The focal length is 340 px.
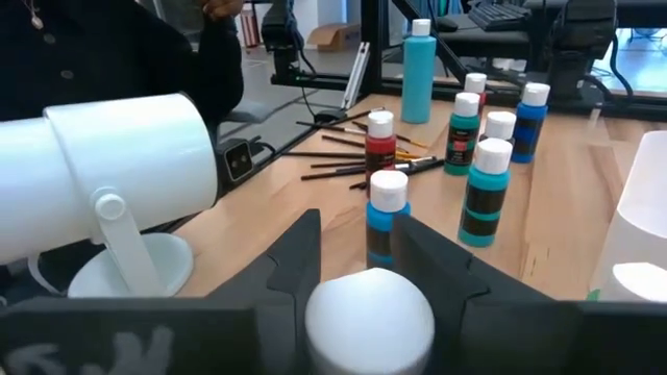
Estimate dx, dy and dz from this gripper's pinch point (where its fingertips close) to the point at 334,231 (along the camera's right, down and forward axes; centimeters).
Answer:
(-0.7, 2.6, 24.8)

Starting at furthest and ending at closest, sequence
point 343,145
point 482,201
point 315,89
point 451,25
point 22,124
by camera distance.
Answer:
point 451,25 > point 315,89 > point 343,145 > point 482,201 > point 22,124

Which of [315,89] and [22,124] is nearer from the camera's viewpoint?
[22,124]

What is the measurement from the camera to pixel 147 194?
0.251 metres

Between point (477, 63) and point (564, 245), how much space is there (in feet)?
2.830

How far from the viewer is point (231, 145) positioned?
0.435 m

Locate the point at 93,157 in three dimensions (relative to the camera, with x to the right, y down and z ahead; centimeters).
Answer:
(-16.3, -2.2, 22.9)

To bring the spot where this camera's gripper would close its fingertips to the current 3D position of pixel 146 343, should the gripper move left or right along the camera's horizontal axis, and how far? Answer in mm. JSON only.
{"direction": "left", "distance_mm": 29}

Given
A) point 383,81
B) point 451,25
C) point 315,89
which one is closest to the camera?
point 383,81

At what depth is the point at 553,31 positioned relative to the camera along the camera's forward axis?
55.9cm

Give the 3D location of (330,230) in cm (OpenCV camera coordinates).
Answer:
(0.0, 4.4, 35.9)

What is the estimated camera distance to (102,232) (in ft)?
0.784

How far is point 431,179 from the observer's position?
0.432 m

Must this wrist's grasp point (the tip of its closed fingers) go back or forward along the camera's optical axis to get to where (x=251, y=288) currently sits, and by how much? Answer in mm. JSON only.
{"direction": "back", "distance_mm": 48}

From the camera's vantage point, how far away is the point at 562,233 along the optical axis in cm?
33.1

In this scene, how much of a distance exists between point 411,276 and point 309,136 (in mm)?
506

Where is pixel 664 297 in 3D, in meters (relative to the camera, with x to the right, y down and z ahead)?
(0.147, 0.048, 0.148)

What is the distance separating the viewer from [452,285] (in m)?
0.065

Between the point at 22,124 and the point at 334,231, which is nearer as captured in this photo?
the point at 22,124

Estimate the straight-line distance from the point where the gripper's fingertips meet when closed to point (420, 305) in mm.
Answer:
39

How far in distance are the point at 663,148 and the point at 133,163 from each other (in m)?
0.433

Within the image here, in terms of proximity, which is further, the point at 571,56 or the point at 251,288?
the point at 571,56

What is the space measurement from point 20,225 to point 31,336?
0.239 metres

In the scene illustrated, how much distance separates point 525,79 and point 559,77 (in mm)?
143

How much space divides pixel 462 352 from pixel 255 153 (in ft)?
1.496

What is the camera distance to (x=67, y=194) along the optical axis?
0.219m

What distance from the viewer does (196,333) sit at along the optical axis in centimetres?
3.3
